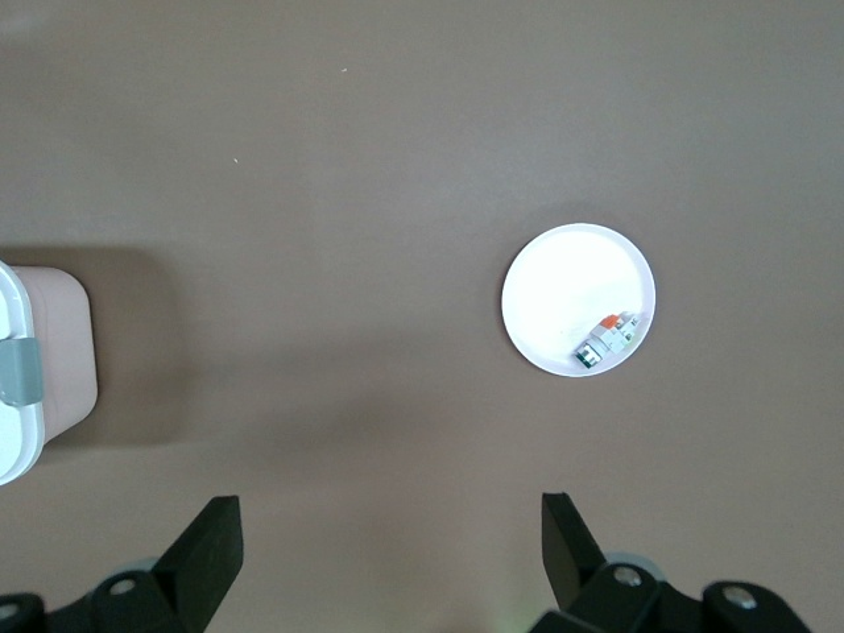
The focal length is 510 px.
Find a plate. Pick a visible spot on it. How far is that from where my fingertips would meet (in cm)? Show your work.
Where the fingertips would meet: at (391, 504), depth ≈ 16.4 cm
Plate: at (582, 273), depth ≈ 61.5 cm
Forward = object depth - fingertip depth = 61.5 - 16.4 = 45.1 cm
Right of the fingertips ≈ 20.0 cm
Down from the fingertips ≈ -11.4 cm
Distance = √(forward² + right² + down²) = √(45.1² + 20.0² + (-11.4)²) = 50.6 cm
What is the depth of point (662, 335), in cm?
63.0
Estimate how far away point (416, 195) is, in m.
0.611
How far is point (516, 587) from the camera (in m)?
0.677
